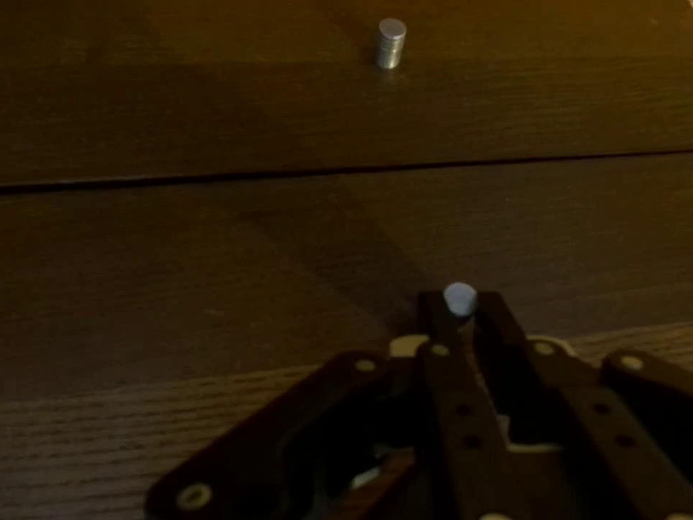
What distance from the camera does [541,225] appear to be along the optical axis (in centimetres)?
19.5

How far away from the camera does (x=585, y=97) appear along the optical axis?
0.225 m

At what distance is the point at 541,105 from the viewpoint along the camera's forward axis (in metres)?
0.221

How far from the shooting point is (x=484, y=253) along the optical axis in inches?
7.38

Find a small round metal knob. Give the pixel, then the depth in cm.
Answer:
(460, 296), 16.5 cm

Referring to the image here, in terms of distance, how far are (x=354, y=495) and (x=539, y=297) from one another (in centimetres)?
9.9

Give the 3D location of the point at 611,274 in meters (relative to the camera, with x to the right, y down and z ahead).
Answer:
(0.095, 0.005, 0.187)

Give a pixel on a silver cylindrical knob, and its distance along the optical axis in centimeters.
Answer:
(392, 45), 21.6 centimeters

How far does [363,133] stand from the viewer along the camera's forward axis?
0.208 metres

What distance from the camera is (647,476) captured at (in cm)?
7.6

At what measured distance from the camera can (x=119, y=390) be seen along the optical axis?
0.157m

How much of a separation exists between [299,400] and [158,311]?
8.0 centimetres

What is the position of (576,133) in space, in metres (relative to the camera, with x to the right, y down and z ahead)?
(0.095, -0.052, 0.216)

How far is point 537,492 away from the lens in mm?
84

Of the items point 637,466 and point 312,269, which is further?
point 312,269

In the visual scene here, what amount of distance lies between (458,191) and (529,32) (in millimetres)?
98

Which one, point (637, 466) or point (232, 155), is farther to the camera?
point (232, 155)

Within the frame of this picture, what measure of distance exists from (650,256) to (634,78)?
3.56 inches

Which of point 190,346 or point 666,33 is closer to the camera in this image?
point 190,346
